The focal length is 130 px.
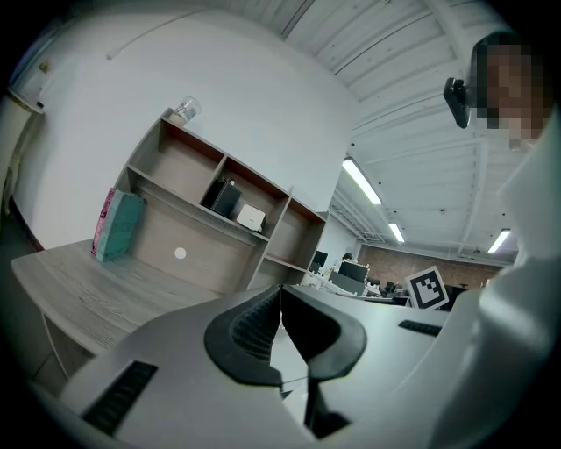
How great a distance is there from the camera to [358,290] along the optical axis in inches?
79.34

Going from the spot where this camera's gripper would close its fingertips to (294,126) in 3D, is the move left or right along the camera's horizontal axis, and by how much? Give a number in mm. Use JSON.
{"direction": "right", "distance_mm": 90}

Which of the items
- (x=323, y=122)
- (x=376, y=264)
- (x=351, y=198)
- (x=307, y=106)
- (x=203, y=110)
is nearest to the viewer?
(x=203, y=110)

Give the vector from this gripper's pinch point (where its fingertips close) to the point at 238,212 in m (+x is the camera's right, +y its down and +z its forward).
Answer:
(-0.197, -0.100, 0.491)

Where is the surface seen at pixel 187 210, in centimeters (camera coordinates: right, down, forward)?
(-39.3, -5.0, 49.7)

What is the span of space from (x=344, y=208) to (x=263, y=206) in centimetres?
361.3

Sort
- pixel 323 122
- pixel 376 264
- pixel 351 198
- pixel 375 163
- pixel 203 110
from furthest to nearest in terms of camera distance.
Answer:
pixel 376 264, pixel 351 198, pixel 375 163, pixel 323 122, pixel 203 110

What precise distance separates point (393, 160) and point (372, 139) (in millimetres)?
490

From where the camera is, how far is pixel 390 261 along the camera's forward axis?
3854mm

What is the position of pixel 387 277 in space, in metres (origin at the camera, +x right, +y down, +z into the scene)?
(3.817, 1.954, 3.724)

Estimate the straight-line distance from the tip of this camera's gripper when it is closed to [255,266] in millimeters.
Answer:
455

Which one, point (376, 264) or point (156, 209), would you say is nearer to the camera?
point (156, 209)

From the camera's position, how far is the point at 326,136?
838 mm

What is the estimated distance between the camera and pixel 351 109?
1025 mm

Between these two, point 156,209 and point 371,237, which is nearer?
point 156,209

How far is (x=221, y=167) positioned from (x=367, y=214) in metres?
3.98

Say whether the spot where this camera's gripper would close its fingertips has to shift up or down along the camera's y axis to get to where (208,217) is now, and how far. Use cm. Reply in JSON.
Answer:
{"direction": "up", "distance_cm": 7.4}

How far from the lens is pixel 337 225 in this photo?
4470 millimetres

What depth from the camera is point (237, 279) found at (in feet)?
2.01

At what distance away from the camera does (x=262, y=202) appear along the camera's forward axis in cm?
65.1

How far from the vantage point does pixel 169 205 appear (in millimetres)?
462

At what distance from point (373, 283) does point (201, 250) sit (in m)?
4.04

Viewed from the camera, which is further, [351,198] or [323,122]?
[351,198]

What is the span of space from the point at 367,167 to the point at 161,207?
2778 mm

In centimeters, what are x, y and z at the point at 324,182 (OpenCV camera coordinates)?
(30.3, -26.5, 83.5)

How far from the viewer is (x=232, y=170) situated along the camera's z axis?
1.826 feet

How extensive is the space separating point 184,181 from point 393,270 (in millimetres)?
5758
